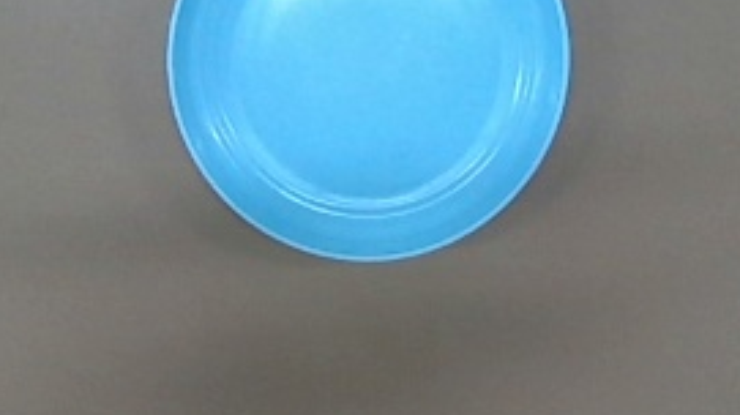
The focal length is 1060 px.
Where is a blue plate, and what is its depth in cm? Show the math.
Pixel: (367, 31)
Edges: (170, 60), (566, 60)
Span in pixels = 566 - 170 = 396 px
Physical span ≈ 19.6 cm
Distance = focal length · physical span / span in pixels = 1060 · 19.6 / 396 = 52.5 cm
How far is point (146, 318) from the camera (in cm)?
57.8
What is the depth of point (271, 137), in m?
0.547
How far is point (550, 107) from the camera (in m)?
0.531
